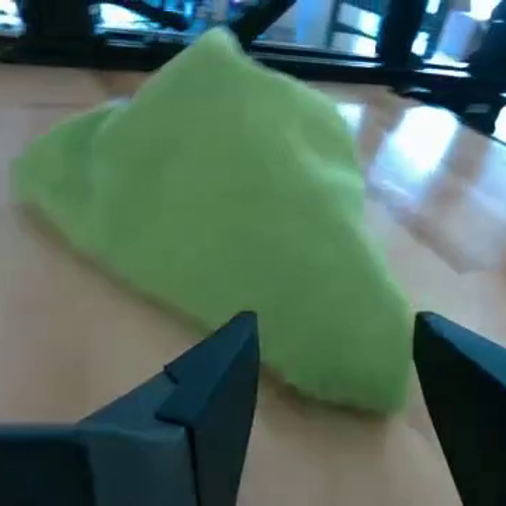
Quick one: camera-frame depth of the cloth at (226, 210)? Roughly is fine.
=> 16 centimetres
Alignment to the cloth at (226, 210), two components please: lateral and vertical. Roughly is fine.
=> 4 centimetres left, 2 centimetres up
